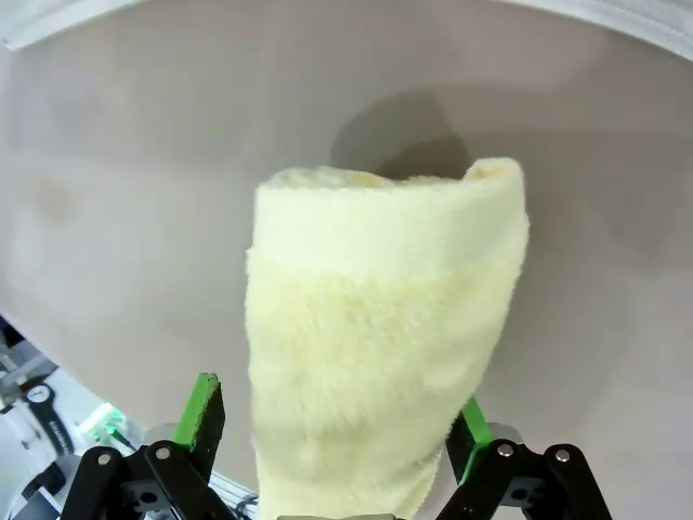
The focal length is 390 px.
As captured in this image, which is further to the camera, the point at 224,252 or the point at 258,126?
the point at 224,252

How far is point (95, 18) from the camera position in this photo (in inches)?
6.56

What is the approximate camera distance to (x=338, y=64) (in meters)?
0.134

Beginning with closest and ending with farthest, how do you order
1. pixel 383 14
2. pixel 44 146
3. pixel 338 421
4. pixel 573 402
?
pixel 338 421
pixel 383 14
pixel 573 402
pixel 44 146

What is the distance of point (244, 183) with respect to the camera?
170 mm

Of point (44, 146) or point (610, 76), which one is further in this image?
point (44, 146)

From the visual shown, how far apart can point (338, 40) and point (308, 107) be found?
3.0 centimetres

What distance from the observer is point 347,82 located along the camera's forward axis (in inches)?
5.37

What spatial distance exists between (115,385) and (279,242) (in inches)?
12.29

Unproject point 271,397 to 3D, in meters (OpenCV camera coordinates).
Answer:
(-0.020, 0.034, 0.097)

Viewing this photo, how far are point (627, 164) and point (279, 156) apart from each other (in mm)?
136

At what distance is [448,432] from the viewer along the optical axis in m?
0.110

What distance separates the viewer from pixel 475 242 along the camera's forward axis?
82mm

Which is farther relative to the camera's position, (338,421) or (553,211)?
(553,211)

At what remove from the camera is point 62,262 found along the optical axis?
265 millimetres

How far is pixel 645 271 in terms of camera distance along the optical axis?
11.8 cm

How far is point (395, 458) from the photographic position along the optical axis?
0.099 m

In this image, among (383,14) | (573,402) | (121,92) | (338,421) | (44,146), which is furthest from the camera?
(44,146)

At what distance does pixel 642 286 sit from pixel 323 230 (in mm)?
126

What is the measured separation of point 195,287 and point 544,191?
179 mm

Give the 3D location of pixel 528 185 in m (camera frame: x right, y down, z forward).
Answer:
(0.064, -0.029, 0.126)

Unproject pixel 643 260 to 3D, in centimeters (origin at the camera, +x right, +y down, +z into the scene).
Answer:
(11.1, -0.3, 11.7)

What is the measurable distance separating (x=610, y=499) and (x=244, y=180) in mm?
265
